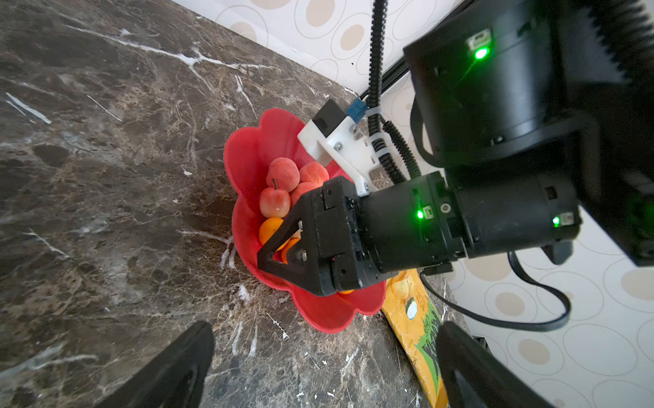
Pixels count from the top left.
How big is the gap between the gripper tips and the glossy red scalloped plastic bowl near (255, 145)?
20.4 centimeters.
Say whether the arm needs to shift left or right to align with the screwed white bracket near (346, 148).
Right.
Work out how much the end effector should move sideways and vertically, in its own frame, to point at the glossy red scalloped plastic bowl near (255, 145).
Left: 7.4 centimeters, then up: 2.8 centimeters.
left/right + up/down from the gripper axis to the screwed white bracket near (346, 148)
Right: 1.9 centimeters, then up: 3.9 centimeters.
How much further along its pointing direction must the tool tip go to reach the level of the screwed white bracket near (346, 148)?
13.5 centimeters.
